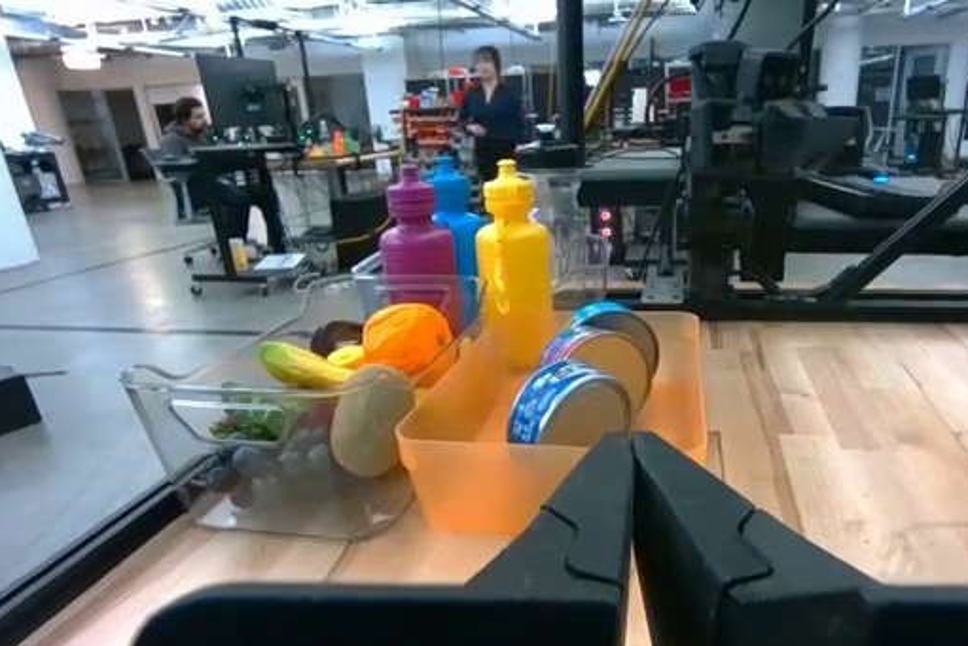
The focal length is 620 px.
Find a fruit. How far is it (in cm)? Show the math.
Pixel: (377, 400)
Endpoints: (355, 474), (386, 367)
Apparent size = sqrt((386 - 355)^2 + (474 - 367)^2) = 111 px
Actual size: about 7.0 cm
Depth = focal length * actual size / apparent size = 620 * 7.0 / 111 = 39.1 cm
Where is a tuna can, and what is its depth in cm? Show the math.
Pixel: (605, 315)
Endpoints: (584, 307), (658, 353)
Apparent size = sqrt((658 - 584)^2 + (353 - 307)^2) = 87 px
Actual size: about 7.4 cm
Depth = focal length * actual size / apparent size = 620 * 7.4 / 87 = 52.7 cm
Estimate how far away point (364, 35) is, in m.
4.660
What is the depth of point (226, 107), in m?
3.799
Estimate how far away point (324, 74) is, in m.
4.784
